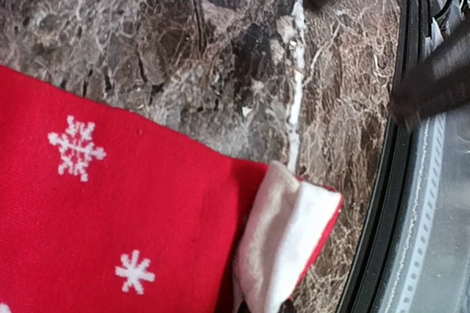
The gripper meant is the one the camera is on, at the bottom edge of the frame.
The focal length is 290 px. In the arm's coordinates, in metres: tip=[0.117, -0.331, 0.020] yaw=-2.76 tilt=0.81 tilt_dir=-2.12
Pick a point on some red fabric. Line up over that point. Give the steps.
Red fabric: pixel (164, 198)
Going straight down, the gripper lands at: (245, 298)
Offset right in the image ≈ -0.032 m
Offset up in the image ≈ 0.041 m
Image right, in the arm's axes = (cos(yaw), sin(yaw)) = (cos(-2.76), sin(-2.76)) = (-0.928, -0.372)
Image up, in the arm's axes = (-sin(yaw), cos(yaw)) = (0.372, -0.928)
Move = offset right × image right + offset up × image up = -0.032 × (-0.928, -0.372) + 0.041 × (0.372, -0.928) = (0.045, -0.026) m
Target = tip + move = (0.117, -0.331) + (0.045, -0.026) = (0.162, -0.357) m
Length of the move = √(0.045² + (-0.026)²) = 0.052 m
Lined up to begin with (within 0.02 m)? 0.052 ≥ 0.02, so no
